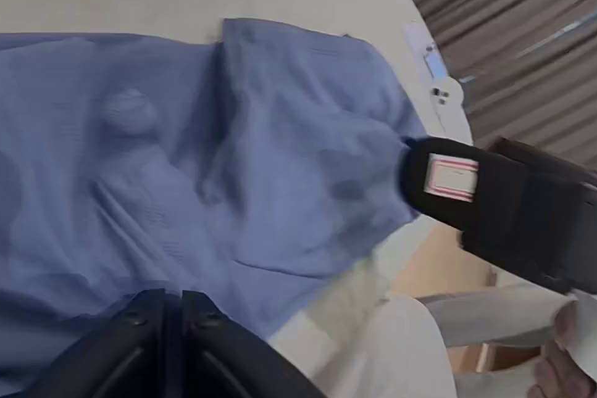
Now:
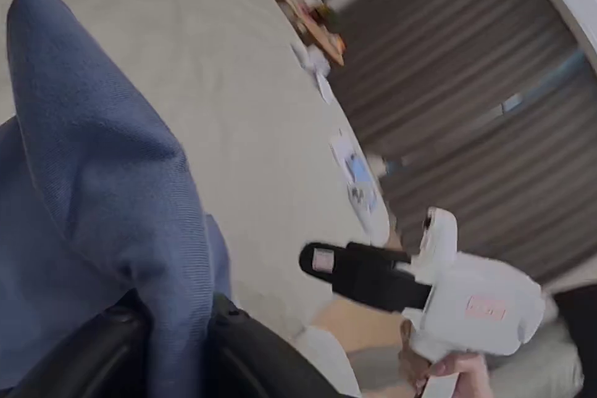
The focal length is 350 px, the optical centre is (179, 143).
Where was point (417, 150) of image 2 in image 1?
[478, 67]
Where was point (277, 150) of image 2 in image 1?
[340, 16]
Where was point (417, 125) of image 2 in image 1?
[479, 38]
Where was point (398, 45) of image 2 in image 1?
out of view
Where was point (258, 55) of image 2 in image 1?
out of view
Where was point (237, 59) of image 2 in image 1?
out of view
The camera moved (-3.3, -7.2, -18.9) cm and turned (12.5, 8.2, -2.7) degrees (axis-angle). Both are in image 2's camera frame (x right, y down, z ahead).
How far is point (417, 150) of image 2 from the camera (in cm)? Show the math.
In image 1: (478, 67)
Lens distortion: too large to triangulate
Depth by eye ≈ 263.4 cm
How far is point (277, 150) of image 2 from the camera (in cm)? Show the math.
In image 1: (340, 16)
Lens distortion: too large to triangulate
Depth by eye ≈ 61.9 cm
